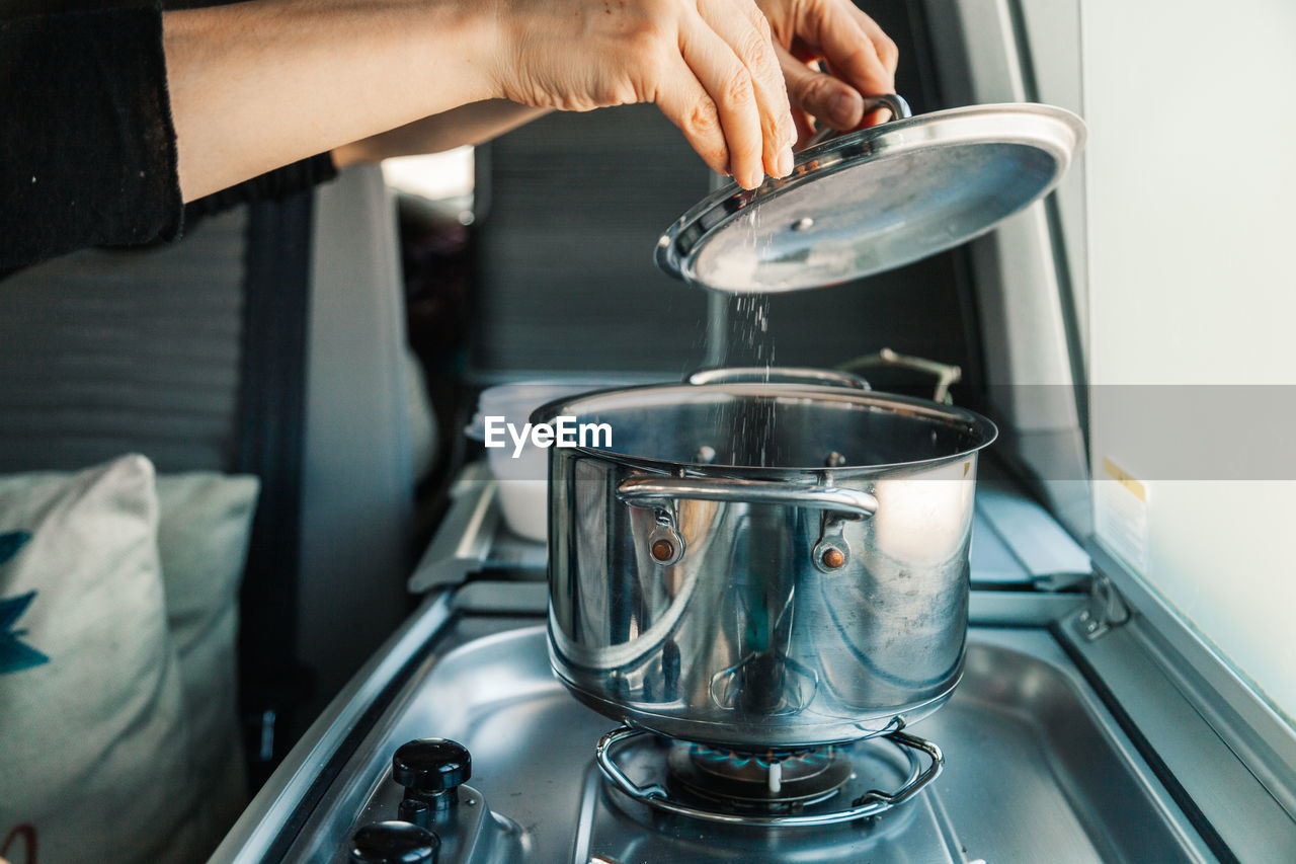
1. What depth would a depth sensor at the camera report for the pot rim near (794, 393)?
756 mm
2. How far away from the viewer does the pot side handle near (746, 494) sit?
560 mm
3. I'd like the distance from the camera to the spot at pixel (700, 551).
582 mm
